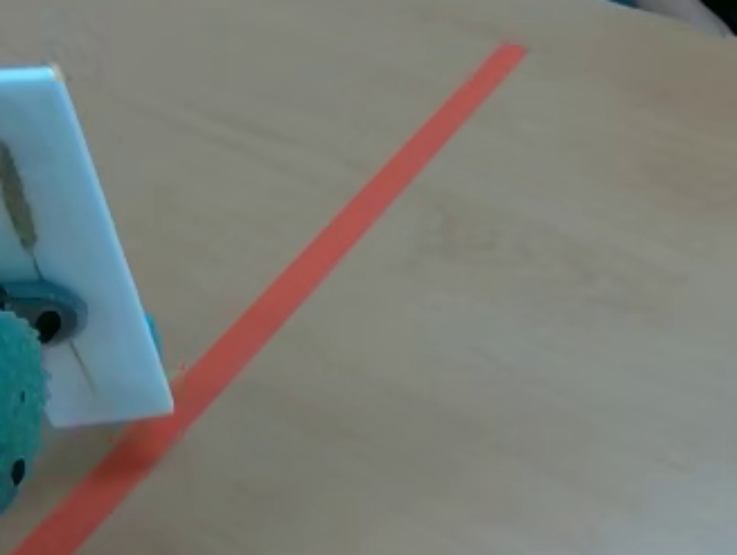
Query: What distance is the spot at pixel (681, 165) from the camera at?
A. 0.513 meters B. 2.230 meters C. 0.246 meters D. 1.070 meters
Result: A
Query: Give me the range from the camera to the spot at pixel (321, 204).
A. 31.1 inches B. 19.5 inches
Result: B
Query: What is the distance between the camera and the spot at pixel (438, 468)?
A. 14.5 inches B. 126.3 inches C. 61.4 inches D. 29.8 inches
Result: A
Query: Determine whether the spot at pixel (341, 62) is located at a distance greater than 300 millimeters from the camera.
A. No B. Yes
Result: B
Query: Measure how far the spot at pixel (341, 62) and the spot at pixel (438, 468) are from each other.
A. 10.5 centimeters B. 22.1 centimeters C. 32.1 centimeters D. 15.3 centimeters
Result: C
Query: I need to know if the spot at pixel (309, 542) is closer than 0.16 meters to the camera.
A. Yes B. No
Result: B
